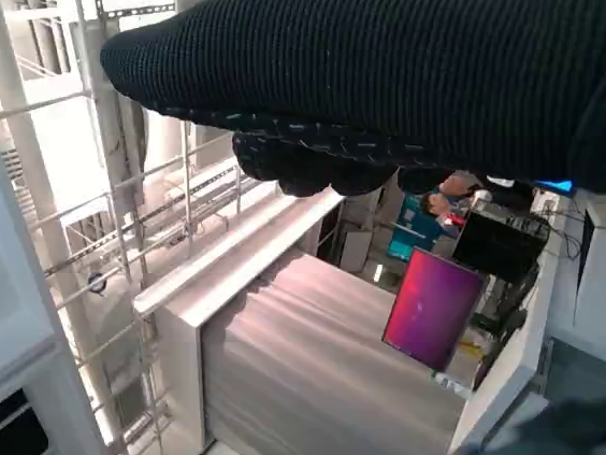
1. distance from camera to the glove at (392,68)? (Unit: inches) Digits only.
2.6
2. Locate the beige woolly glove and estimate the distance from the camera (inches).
Not in frame.
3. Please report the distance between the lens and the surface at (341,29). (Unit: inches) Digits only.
2.6
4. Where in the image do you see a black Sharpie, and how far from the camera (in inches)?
Black Sharpie not visible.
